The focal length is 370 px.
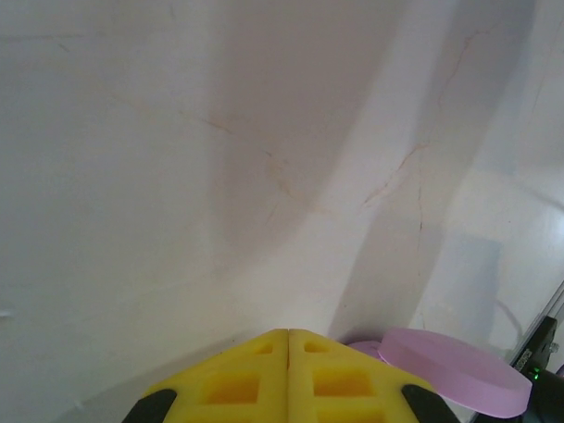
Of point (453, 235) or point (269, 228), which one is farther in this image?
point (453, 235)

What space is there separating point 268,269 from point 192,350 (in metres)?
0.03

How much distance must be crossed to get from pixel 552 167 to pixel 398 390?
0.947 feet

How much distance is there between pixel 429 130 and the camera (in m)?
0.14

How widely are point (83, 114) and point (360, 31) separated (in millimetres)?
77

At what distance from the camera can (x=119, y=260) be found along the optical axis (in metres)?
0.07

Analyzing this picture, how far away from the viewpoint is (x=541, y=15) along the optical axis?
189 millimetres

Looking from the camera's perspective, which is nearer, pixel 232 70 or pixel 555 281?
pixel 232 70

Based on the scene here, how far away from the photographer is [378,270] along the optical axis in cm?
13.8

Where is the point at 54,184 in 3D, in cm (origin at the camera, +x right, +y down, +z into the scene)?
(-3.9, -0.5, 6.1)

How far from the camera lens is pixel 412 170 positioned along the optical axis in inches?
5.43

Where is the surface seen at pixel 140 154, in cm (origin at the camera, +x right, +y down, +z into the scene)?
(-2.7, -1.1, 7.0)

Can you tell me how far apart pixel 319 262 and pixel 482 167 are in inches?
4.73

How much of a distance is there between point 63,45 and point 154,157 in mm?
23

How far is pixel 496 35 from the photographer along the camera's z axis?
0.16 m

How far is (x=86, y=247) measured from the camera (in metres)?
0.07

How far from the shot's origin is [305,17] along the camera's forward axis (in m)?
0.09

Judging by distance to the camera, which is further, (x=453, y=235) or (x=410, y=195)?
(x=453, y=235)

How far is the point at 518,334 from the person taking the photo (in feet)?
1.07

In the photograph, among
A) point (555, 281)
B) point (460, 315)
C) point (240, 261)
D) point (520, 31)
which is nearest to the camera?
point (240, 261)

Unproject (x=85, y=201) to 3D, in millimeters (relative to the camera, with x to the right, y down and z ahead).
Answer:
(-35, -2, 65)

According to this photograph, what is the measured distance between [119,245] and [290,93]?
0.174ft

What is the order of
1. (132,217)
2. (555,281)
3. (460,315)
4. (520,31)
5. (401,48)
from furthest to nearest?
(555,281)
(460,315)
(520,31)
(401,48)
(132,217)
